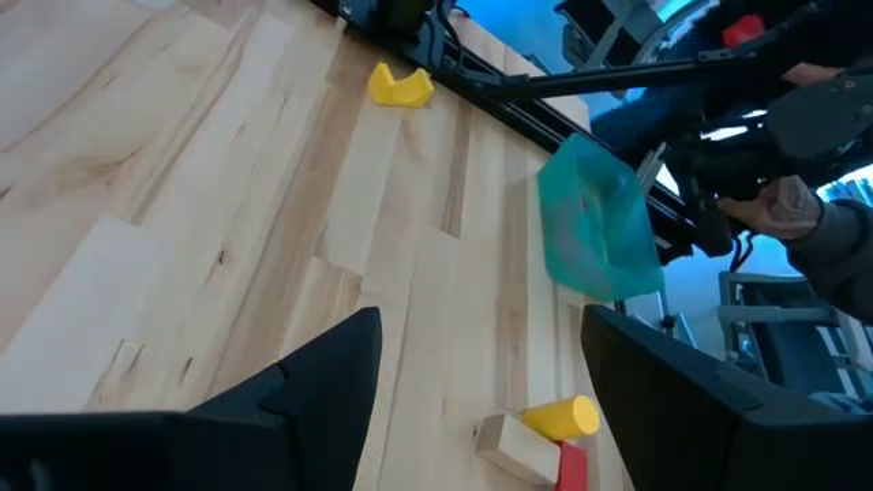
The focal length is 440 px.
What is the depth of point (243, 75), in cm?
38.3
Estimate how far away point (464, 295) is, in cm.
41.2
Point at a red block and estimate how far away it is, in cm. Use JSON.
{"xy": [574, 457], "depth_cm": 35.9}
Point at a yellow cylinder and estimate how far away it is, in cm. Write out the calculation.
Position in the image: (565, 420)
Endpoints: (556, 402), (565, 439)
Apparent size = sqrt((565 - 556)**2 + (439 - 402)**2) = 38 px
Real size ~ 2.9 cm
Depth = focal length * real size / apparent size = 440 * 2.9 / 38 = 33.6 cm
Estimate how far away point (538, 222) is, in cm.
52.8
